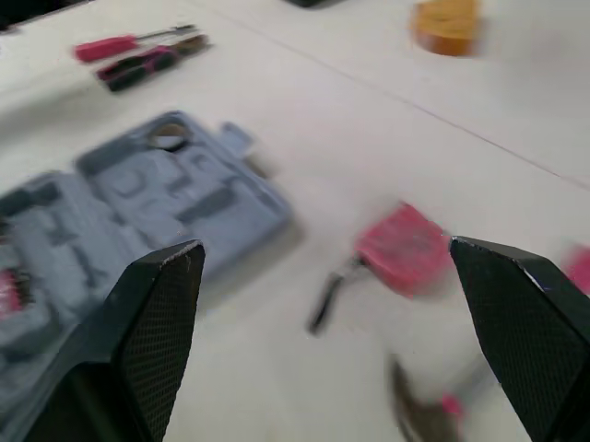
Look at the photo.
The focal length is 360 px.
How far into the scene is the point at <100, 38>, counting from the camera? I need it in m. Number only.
0.56
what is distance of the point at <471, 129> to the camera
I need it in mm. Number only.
350
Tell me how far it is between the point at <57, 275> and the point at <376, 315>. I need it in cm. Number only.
24
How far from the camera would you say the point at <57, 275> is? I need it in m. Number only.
0.27
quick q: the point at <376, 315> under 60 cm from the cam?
yes
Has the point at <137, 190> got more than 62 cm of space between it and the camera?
no
